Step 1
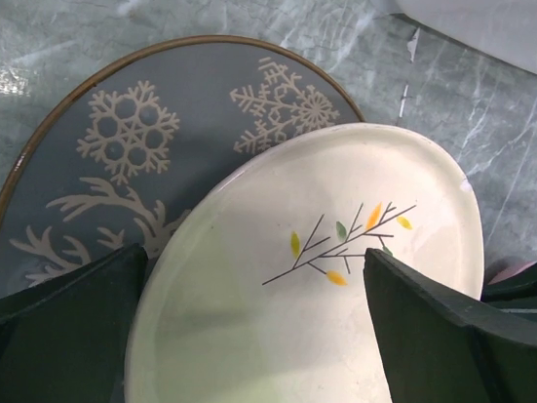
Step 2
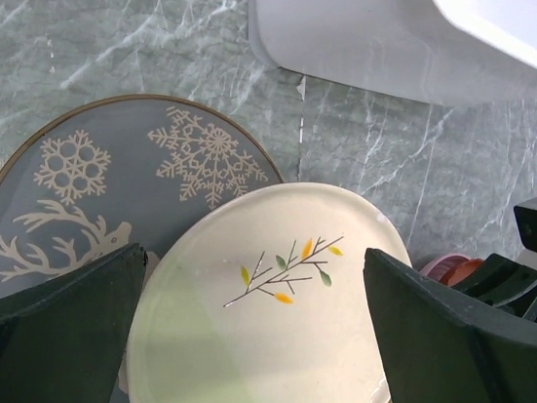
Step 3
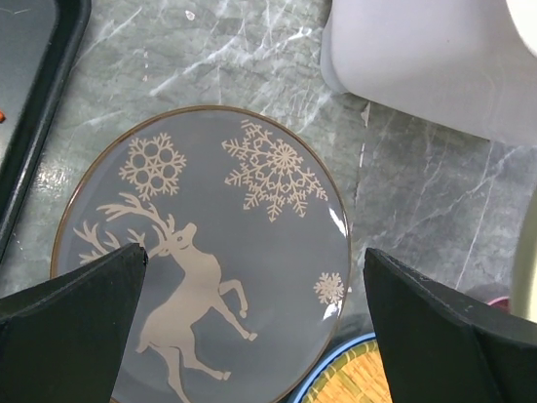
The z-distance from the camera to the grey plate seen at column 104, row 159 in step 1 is 6 in.
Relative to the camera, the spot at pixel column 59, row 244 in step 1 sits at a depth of 6 in.
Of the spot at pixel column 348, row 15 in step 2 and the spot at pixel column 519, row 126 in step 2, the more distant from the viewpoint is the spot at pixel column 519, row 126 in step 2.
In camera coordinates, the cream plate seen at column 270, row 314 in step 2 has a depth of 10 in.
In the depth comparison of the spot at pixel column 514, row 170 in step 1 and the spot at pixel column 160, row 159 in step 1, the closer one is the spot at pixel column 160, row 159 in step 1.
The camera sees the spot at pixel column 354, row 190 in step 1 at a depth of 7 in.
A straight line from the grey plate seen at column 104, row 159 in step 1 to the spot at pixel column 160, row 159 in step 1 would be 1 in long.
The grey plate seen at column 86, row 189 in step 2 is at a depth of 9 in.
